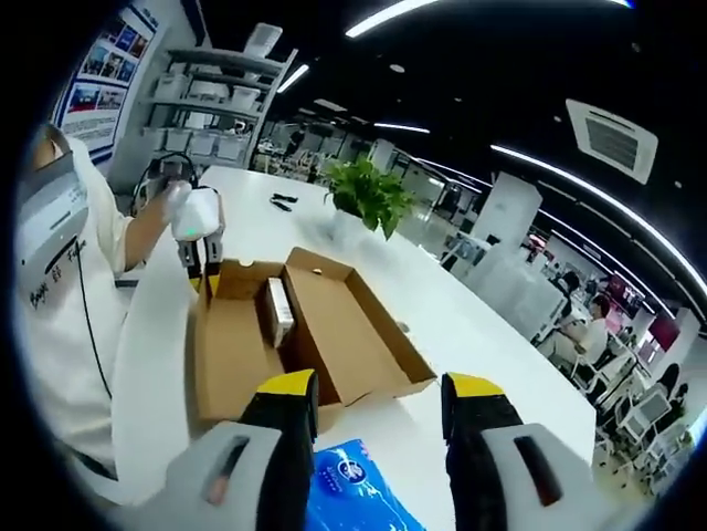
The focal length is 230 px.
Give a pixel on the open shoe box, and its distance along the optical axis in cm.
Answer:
(293, 337), 34.3 cm

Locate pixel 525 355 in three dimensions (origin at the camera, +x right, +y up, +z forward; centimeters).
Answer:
(55.6, -31.2, 67.5)

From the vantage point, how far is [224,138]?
5.784 feet

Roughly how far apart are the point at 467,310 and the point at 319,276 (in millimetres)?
609

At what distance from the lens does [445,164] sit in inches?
193.53

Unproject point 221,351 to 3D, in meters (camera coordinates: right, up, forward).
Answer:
(-0.233, -0.126, 0.289)

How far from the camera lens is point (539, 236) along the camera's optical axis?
168.85 inches

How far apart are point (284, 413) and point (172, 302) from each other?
0.415 meters

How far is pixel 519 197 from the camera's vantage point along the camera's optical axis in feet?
14.209

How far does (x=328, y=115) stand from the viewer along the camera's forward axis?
4.647 metres

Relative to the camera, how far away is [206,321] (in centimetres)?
30.8

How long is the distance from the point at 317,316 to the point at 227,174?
1.403 m

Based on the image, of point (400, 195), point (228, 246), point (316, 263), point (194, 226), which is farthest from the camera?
point (400, 195)

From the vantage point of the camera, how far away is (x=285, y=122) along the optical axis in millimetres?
4577

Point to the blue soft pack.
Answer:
(351, 498)

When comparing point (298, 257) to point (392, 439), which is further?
point (298, 257)

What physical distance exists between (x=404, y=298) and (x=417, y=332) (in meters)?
0.162

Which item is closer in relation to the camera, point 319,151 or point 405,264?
point 405,264

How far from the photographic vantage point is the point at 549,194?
12.362 ft

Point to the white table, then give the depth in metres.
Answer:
[464,333], 0.658 metres
